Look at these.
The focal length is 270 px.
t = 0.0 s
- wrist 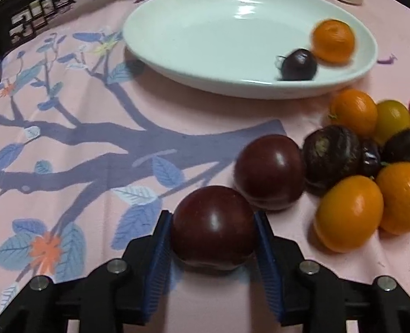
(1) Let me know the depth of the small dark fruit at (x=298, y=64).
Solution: 17.6 centimetres
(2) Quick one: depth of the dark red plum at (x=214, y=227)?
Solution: 10.2 centimetres
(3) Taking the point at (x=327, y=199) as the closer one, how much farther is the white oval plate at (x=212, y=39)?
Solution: 13.7 centimetres
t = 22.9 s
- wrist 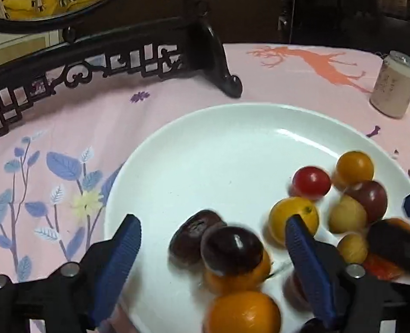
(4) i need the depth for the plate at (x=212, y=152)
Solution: 24.5 centimetres
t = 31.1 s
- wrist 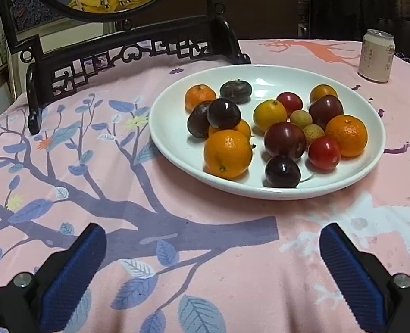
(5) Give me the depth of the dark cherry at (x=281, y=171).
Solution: 19.9 centimetres
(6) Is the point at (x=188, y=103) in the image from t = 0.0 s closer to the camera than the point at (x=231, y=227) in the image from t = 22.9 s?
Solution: No
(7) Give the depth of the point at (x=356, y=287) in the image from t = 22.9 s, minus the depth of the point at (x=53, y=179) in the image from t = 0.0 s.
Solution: -9.8 centimetres
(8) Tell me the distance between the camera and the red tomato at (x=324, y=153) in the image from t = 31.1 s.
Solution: 21.6 centimetres
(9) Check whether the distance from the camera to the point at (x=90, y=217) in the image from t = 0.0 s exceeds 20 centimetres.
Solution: No
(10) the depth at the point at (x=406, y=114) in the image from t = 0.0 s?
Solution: 14.8 centimetres
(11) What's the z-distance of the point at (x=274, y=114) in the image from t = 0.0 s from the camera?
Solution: 18.9 centimetres
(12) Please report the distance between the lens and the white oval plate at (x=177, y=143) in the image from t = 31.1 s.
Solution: 26.7 centimetres
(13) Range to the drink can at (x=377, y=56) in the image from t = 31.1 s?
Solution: 36.5 centimetres
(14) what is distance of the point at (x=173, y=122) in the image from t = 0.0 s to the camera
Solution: 18.9 centimetres
